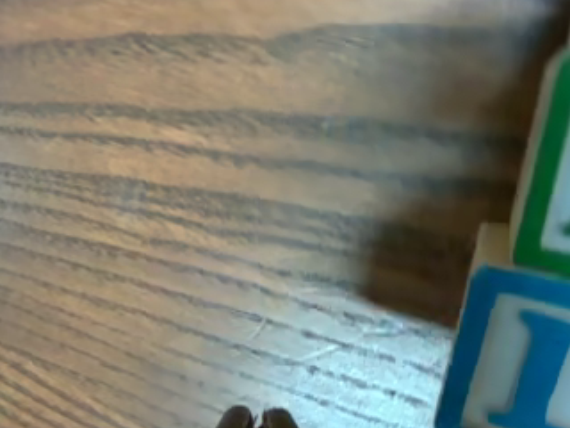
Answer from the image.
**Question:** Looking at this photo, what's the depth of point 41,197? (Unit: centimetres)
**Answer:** It's roughly 14.8 centimetres from the lens.

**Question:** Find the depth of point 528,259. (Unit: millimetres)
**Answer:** That's 81 millimetres.

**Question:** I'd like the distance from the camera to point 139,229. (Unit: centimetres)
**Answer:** Approximately 13.9 centimetres.

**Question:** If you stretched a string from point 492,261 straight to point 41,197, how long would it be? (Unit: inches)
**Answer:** Looks like 4.5 inches.

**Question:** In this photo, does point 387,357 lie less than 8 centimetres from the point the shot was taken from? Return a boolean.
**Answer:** false

